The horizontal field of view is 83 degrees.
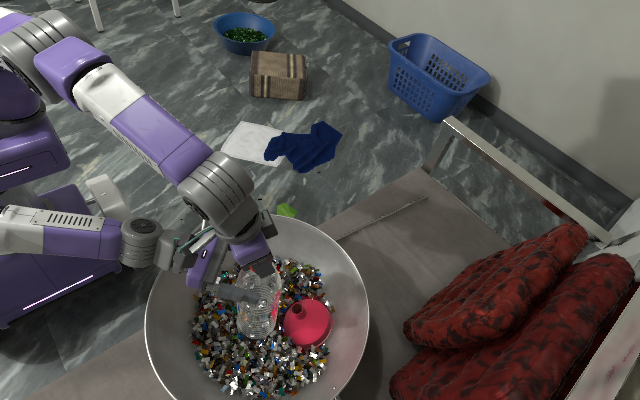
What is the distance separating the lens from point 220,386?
0.76m

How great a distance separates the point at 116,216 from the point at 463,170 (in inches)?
65.08

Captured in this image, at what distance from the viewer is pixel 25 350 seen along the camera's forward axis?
1147 millimetres

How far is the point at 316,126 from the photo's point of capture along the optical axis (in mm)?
2000

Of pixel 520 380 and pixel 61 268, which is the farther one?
pixel 61 268

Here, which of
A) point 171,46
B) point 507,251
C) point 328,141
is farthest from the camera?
point 171,46

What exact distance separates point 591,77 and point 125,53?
2539 mm

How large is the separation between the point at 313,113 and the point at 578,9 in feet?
4.51

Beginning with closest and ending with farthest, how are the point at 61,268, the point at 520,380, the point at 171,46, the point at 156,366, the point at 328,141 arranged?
1. the point at 520,380
2. the point at 156,366
3. the point at 61,268
4. the point at 328,141
5. the point at 171,46

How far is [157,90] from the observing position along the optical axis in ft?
6.58

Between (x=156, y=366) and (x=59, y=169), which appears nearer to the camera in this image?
(x=156, y=366)

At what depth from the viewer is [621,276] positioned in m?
0.64

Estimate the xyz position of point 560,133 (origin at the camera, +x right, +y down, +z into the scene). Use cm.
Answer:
(133.7, -37.0, 203.0)

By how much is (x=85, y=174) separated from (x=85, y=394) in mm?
1123

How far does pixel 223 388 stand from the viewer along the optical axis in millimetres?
749

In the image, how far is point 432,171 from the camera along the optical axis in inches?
52.11

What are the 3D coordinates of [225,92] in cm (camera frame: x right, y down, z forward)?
(-53.9, -61.3, 208.2)

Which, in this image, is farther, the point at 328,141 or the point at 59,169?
the point at 328,141

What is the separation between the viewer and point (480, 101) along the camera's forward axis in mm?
2308

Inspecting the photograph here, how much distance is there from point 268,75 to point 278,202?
30.03 inches

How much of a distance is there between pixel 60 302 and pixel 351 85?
73.57 inches

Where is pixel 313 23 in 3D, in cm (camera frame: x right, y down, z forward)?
(-4.9, -132.4, 274.0)

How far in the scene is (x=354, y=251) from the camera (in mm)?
1059
